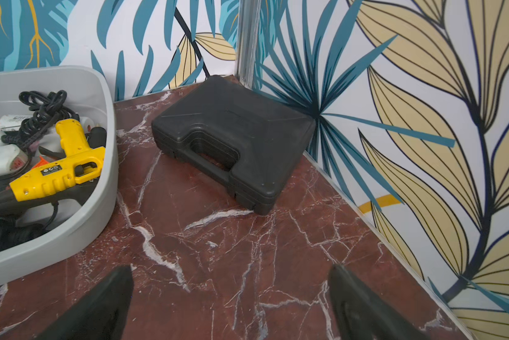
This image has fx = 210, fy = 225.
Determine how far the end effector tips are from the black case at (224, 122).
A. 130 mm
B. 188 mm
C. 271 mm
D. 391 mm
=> C
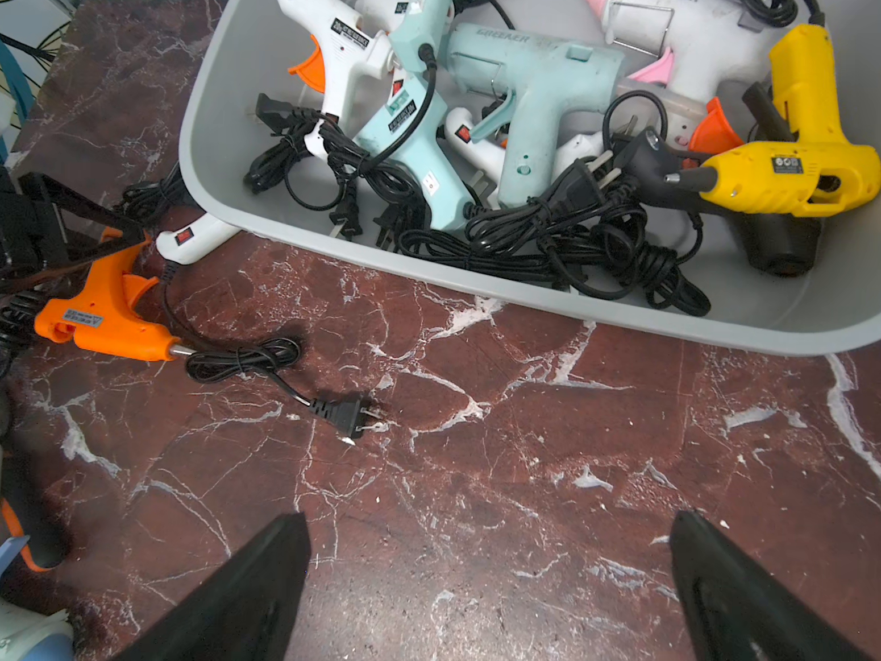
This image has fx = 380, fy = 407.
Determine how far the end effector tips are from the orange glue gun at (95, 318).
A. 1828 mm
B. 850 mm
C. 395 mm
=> C
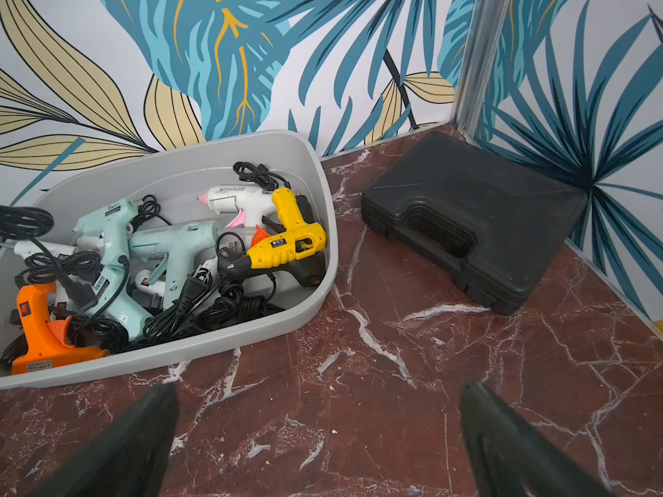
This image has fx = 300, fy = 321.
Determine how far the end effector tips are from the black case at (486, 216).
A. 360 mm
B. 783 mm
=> A
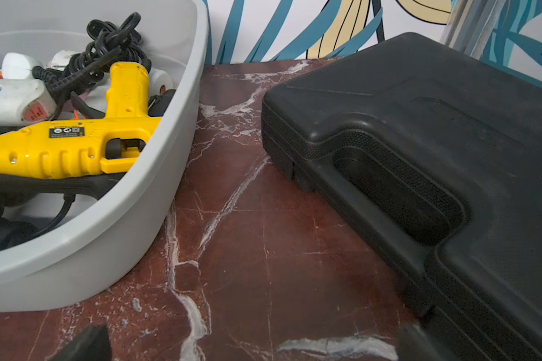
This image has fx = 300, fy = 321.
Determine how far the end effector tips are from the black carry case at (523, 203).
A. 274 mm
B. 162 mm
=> B
